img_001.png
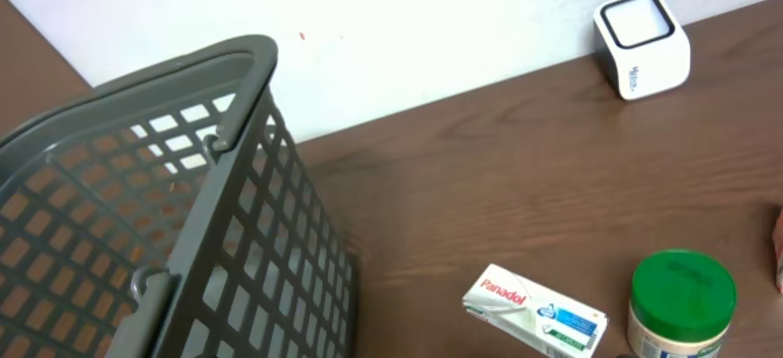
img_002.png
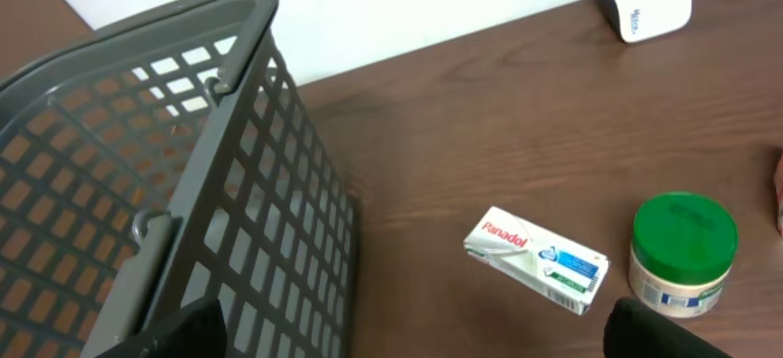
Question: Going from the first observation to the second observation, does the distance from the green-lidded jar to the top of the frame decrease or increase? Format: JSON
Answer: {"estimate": "decrease"}

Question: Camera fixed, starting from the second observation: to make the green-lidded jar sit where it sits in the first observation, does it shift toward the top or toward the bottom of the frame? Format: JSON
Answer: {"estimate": "toward the bottom"}

